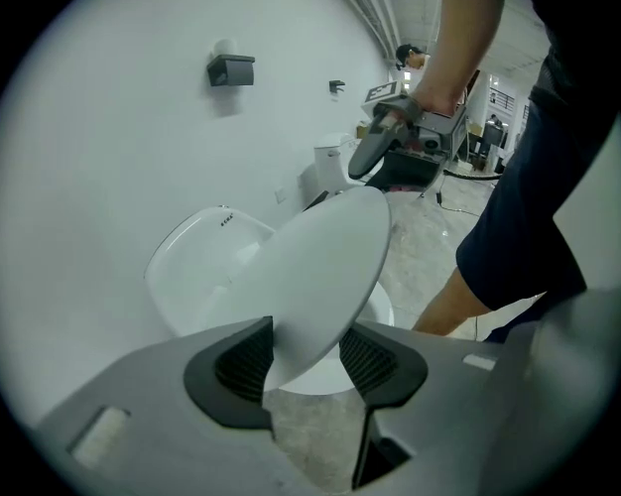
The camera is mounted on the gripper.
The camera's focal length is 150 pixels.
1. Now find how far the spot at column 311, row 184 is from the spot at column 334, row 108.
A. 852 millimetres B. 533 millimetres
A.
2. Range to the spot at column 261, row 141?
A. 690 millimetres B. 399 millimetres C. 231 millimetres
A.
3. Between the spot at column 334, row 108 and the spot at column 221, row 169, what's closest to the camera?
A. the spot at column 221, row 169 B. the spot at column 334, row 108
A.
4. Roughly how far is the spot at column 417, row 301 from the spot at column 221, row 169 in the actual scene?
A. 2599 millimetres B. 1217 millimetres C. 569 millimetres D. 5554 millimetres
B.
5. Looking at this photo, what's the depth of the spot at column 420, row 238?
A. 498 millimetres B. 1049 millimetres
B.
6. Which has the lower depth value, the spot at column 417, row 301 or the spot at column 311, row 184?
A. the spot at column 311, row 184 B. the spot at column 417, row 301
B.
